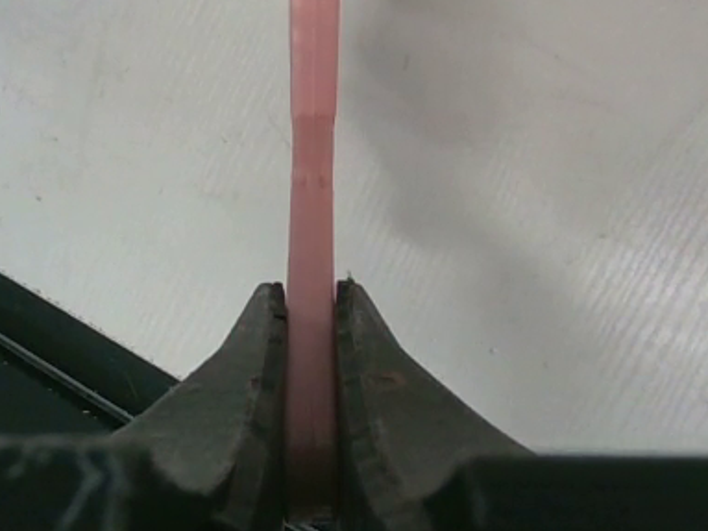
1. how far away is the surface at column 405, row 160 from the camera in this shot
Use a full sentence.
The surface at column 405, row 160 appears at a camera distance of 32.8 centimeters.
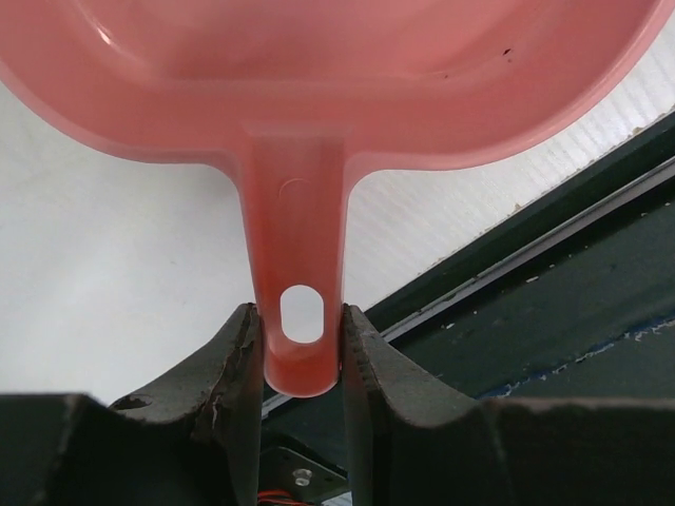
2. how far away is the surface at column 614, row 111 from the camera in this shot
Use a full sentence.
The surface at column 614, row 111 appears at a camera distance of 15.8 centimeters.
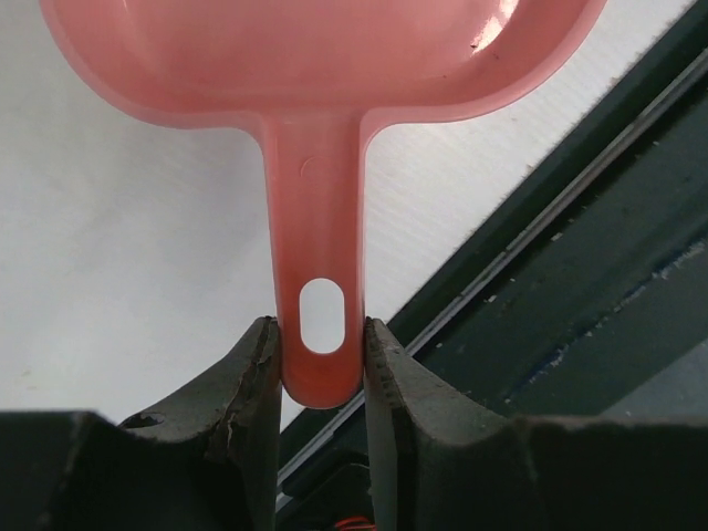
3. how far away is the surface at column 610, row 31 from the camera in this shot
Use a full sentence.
The surface at column 610, row 31 appears at a camera distance of 18.8 centimeters.
